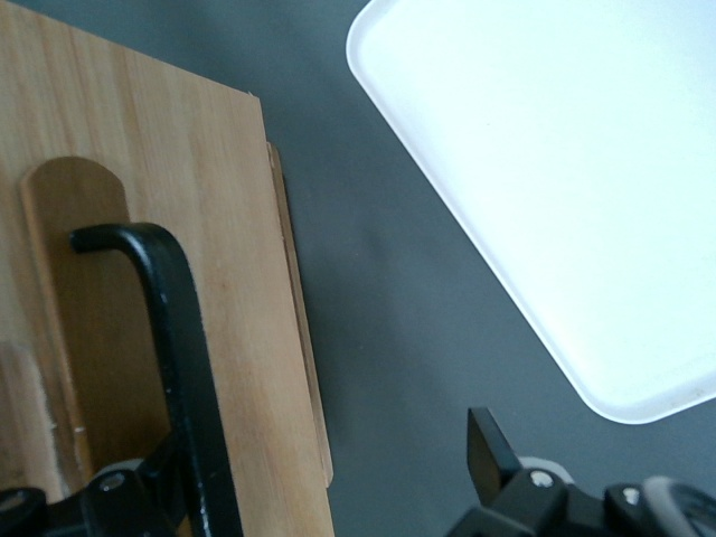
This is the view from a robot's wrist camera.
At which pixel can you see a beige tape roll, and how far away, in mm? This image doesn't seem to have a beige tape roll in it.
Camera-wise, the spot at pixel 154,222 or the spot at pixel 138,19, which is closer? It looks like the spot at pixel 154,222 is nearer.
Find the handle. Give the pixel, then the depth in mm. 180,337, 115 millimeters
